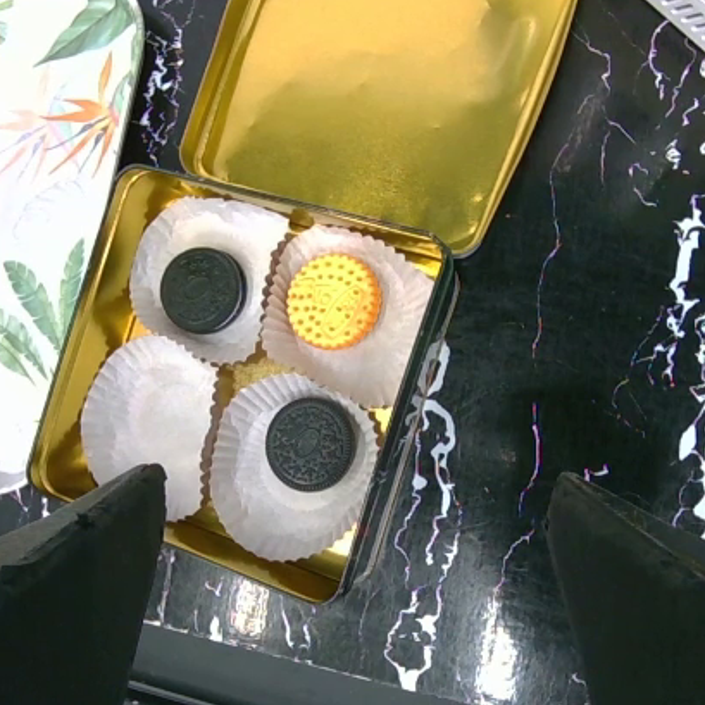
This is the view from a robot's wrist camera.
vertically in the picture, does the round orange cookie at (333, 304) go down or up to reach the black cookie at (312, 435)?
down
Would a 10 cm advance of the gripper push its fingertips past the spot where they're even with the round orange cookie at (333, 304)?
no
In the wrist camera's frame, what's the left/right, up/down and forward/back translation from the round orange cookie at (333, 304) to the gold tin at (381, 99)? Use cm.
right by 2.4 cm, then up by 10.9 cm, then forward by 1.7 cm
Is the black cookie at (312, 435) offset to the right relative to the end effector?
no
